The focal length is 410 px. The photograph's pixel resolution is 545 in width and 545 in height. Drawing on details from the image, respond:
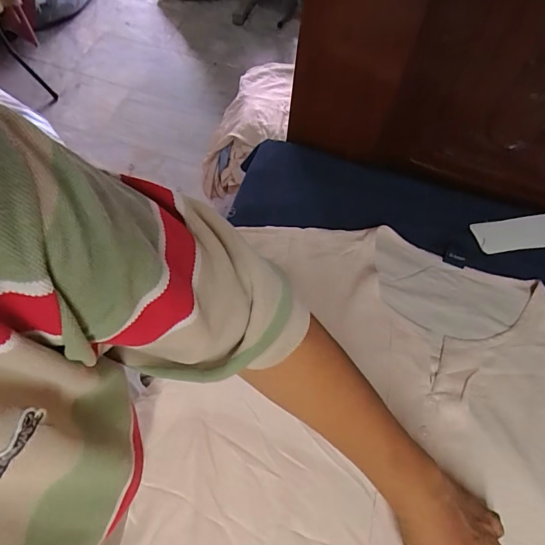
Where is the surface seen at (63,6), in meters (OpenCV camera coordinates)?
(-1.129, -1.437, 2.252)

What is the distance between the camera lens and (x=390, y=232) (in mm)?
507

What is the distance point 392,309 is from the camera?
0.478m

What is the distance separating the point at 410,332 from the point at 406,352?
2.4 centimetres

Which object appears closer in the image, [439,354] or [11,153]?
[11,153]

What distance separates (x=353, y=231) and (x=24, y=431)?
41.4 cm

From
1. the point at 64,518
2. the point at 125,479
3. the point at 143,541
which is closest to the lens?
the point at 64,518

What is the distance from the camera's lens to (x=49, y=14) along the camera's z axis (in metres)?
2.188

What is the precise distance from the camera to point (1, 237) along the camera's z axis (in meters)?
0.131

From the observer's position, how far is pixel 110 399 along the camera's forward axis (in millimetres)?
244

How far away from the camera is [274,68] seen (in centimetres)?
128.5

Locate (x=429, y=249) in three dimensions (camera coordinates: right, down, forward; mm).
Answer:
(199, -30, 524)

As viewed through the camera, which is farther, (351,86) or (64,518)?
(351,86)

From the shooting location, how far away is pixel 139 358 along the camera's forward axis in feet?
0.949

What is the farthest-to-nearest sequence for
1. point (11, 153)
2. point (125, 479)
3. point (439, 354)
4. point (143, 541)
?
point (439, 354) → point (143, 541) → point (125, 479) → point (11, 153)

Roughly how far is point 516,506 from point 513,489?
1.4cm

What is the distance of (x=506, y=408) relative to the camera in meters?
0.430

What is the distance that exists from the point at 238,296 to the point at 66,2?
8.945 ft

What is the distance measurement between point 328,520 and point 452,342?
0.228 meters

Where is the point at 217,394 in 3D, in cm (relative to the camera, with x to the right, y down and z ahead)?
(-5.4, 12.2, 41.4)

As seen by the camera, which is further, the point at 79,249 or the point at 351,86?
the point at 351,86

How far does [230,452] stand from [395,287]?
10.24 inches

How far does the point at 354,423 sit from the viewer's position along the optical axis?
29.0 cm
